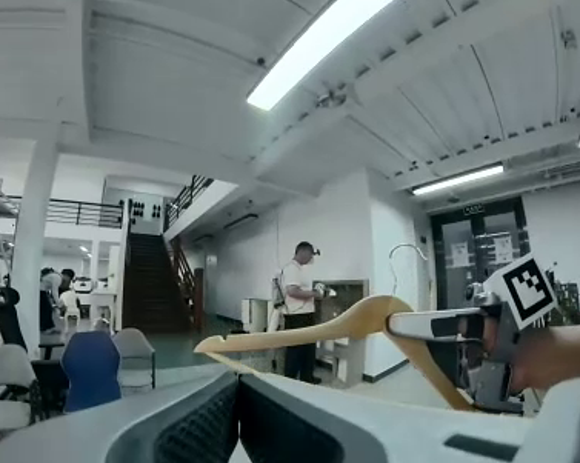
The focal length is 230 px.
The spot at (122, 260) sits 3.21 metres from the camera.
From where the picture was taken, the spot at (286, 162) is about 3.15 metres away.
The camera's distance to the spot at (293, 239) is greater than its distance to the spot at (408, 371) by 1.07 metres.
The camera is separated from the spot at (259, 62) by 1.60 metres.
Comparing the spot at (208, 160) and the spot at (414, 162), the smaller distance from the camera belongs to the spot at (208, 160).
